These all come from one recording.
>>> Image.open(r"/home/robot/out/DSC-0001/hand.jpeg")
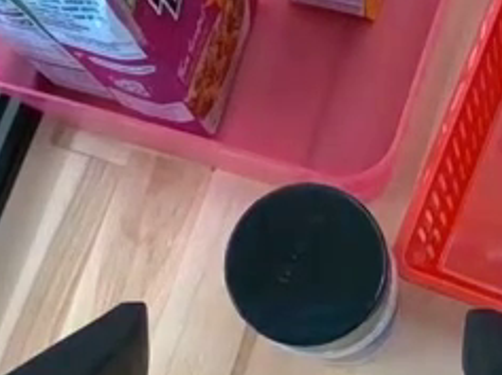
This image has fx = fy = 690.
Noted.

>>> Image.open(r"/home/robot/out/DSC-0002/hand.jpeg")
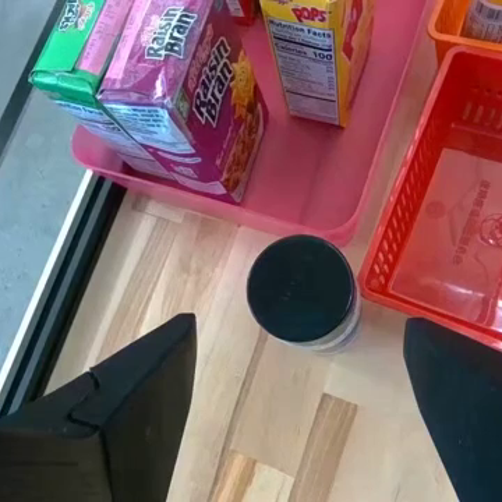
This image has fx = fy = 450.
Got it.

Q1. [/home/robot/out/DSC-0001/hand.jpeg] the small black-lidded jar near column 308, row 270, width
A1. Roughly 0.045m

